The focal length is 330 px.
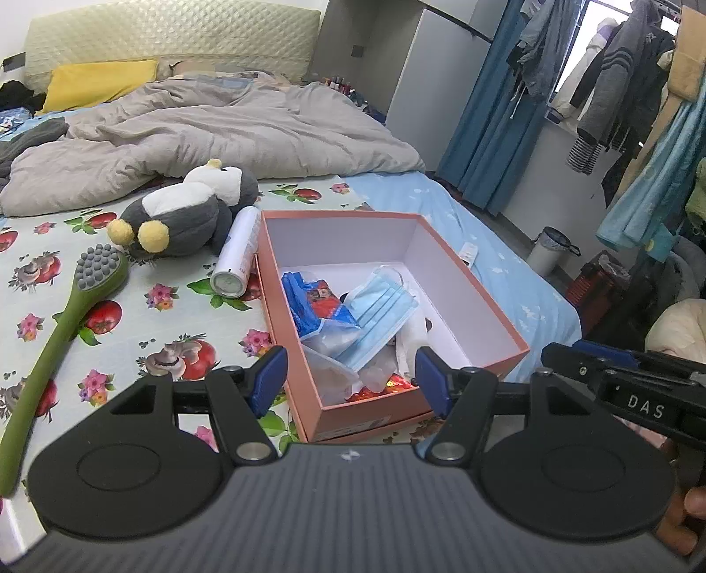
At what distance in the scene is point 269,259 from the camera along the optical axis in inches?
17.32

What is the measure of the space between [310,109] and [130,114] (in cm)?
66.4

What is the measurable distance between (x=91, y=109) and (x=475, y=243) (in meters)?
1.417

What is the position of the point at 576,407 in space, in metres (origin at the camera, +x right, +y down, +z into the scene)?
(0.061, 0.035, 0.069)

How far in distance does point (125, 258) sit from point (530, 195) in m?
2.485

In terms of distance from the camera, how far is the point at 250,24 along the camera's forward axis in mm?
1438

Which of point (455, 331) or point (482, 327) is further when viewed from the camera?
point (455, 331)

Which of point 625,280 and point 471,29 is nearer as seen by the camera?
point 625,280

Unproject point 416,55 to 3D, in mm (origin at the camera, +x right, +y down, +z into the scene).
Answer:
(400, -1373, 1684)

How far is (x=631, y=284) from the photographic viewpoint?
4.135ft

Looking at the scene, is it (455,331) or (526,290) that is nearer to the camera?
(455,331)

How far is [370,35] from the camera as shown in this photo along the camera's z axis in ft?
6.084

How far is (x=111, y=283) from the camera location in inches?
16.48

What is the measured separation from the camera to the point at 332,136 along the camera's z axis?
969mm

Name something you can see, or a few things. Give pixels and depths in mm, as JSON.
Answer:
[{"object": "pink box", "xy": [476, 304], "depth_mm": 500}, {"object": "plush penguin", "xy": [185, 211], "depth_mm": 469}]

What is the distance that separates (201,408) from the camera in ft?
0.280

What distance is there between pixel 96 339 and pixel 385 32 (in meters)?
2.269

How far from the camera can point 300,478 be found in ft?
0.169
